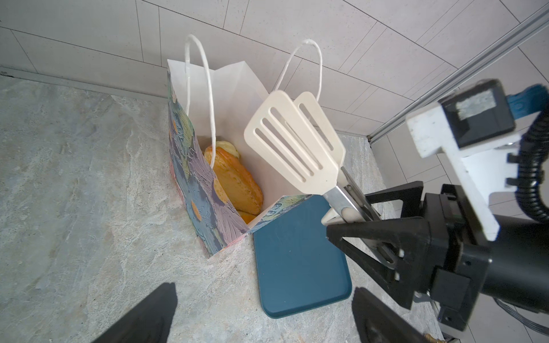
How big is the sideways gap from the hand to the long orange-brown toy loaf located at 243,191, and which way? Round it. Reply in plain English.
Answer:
4 cm left, roughly.
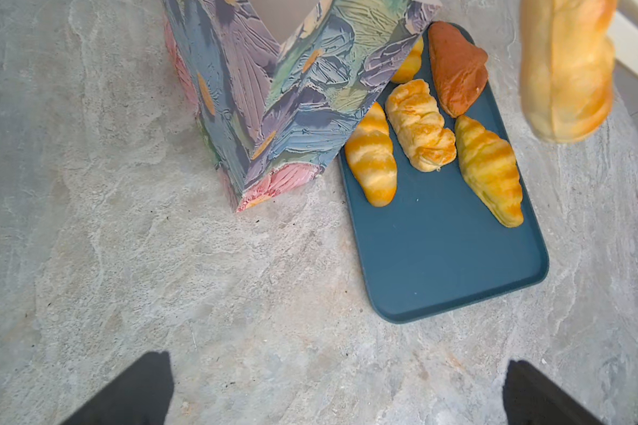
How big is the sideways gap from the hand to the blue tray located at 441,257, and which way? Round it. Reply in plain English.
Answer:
13 cm right, roughly.
